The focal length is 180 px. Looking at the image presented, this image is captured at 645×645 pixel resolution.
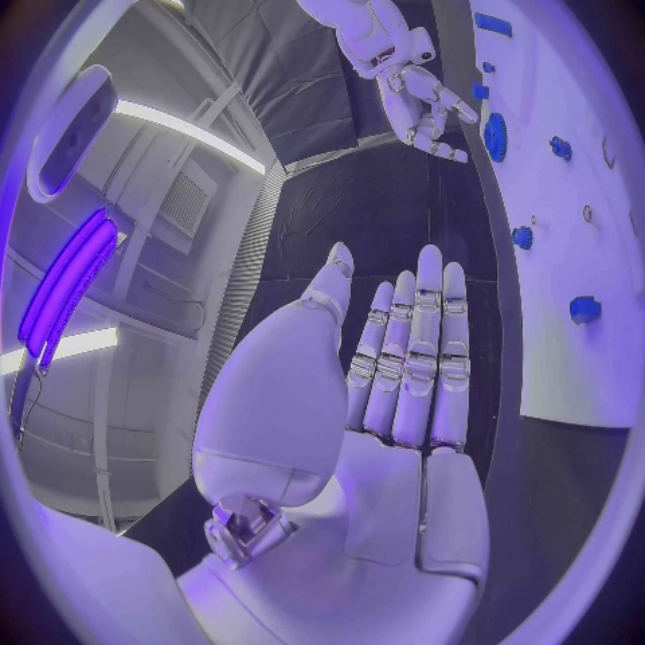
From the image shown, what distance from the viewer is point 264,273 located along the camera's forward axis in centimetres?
124.3

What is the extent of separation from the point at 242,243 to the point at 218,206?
0.714m

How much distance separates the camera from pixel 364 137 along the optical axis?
3.436 feet

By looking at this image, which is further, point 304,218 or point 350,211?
point 304,218

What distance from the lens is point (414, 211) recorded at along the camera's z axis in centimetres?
72.8

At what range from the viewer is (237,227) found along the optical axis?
1.867 metres

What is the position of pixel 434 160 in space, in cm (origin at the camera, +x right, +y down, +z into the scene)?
(57.5, -69.0, 71.6)

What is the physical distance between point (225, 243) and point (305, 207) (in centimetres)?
121.7

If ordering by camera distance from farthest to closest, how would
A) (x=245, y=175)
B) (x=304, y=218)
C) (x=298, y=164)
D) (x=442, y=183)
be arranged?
(x=245, y=175) > (x=298, y=164) > (x=304, y=218) > (x=442, y=183)

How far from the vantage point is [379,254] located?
0.780 metres

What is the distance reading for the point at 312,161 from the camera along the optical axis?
50.31 inches

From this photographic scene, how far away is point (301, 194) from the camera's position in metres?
1.228

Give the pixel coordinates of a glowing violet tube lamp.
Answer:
[67, 285]

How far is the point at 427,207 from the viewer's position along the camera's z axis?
2.275 feet

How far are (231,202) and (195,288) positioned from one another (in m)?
0.952

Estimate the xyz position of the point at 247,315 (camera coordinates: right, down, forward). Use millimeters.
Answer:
(-557, -50, 1239)

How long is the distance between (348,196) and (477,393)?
3.270 ft

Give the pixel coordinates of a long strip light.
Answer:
(203, 131)

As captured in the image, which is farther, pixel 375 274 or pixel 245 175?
pixel 245 175
